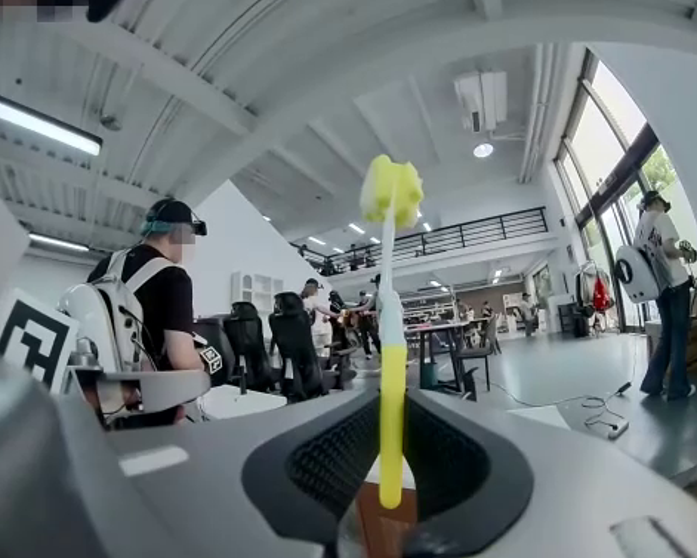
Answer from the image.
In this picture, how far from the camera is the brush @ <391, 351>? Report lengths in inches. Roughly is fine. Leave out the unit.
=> 4
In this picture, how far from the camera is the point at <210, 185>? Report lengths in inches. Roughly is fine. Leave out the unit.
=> 82
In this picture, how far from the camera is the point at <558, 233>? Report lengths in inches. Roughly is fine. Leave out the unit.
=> 156
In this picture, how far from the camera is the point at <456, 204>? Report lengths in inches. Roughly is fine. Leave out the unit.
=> 237
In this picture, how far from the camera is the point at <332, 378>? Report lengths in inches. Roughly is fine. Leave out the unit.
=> 66
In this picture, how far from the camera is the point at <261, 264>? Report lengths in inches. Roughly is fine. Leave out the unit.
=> 167
